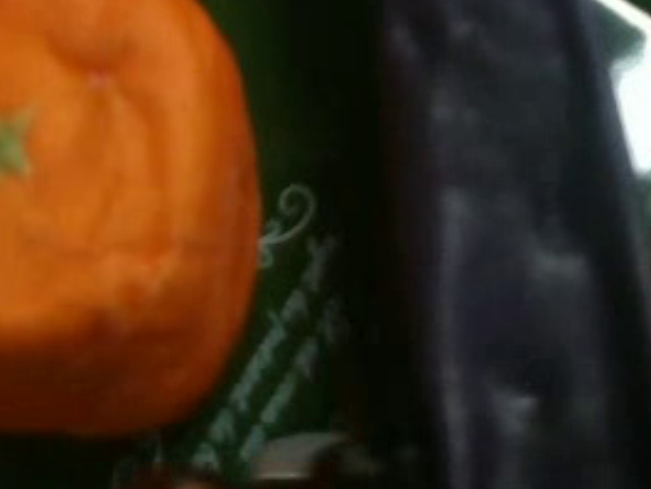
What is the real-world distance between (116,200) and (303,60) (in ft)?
0.231

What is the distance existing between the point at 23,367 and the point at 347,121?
7.9 centimetres

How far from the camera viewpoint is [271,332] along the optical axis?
230mm

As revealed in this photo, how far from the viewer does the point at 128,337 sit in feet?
0.605

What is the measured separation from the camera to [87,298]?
0.590ft

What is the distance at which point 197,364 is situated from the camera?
0.662 feet

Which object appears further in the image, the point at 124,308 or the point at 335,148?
the point at 335,148

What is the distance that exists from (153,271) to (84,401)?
0.083 ft

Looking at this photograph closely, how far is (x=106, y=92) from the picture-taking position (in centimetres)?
18.6

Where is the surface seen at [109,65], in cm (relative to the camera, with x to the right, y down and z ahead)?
(-2.8, -2.3, 18.8)

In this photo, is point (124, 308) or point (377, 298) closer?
point (124, 308)

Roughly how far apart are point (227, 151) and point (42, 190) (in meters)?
0.025

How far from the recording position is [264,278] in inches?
9.15

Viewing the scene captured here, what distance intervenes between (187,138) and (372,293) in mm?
58

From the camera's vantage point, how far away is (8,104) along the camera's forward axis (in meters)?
0.185

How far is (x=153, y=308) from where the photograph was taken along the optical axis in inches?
7.20

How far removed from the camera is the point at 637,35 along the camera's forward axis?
0.815 feet

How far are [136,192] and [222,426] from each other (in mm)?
56

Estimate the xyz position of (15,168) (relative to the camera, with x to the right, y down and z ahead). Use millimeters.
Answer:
(-38, -9, 182)

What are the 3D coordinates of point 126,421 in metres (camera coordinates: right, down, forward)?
(-0.027, 0.024, 0.205)
